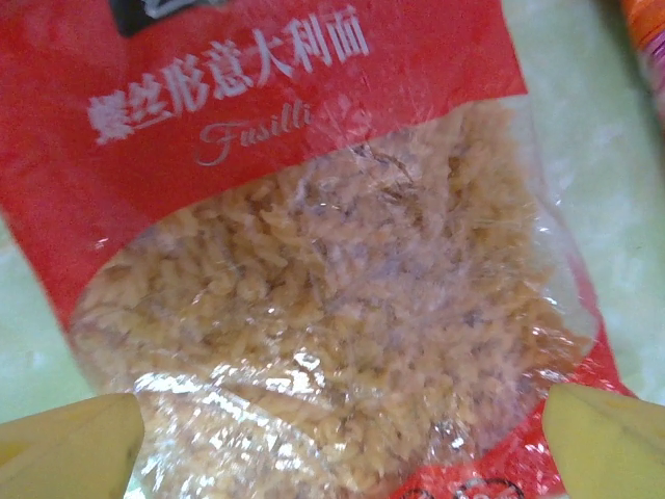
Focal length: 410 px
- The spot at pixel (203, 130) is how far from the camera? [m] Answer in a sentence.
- The spot at pixel (203, 130) sits 0.102 m from the camera.
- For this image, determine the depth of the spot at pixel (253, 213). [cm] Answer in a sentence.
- The range from the camera to the spot at pixel (253, 213) is 10.9 cm.
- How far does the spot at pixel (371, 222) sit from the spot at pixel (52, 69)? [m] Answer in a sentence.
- The spot at pixel (371, 222) lies at a distance from the spot at pixel (52, 69) of about 0.094 m.
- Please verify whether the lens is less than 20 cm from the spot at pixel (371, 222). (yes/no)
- Yes.
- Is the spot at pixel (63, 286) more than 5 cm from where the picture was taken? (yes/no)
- Yes.
